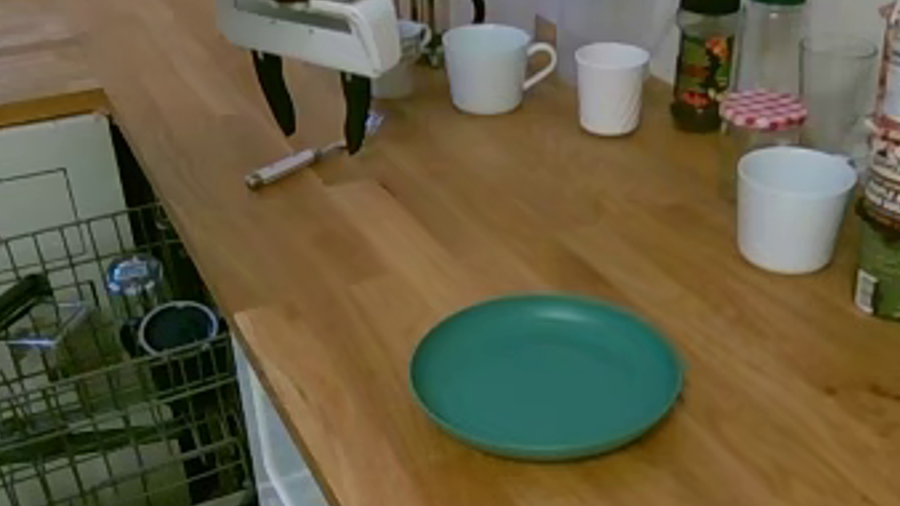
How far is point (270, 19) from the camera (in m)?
0.986
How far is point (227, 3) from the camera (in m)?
1.003
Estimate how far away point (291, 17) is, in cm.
97.3
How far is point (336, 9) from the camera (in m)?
0.922
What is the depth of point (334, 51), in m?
0.966
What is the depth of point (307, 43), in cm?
97.8
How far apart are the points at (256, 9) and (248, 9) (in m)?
0.011
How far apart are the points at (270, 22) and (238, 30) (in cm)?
4.8
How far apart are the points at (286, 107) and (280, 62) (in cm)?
4.8
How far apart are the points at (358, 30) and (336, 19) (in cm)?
3.0
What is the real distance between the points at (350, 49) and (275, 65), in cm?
11.6
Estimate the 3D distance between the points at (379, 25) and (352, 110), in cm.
10.3
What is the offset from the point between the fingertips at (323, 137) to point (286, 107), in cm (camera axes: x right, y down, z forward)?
-3.8, -3.0, -0.5
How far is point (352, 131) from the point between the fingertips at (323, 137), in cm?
5.7
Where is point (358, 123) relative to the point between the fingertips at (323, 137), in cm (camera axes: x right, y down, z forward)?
4.3, -0.5, -4.4
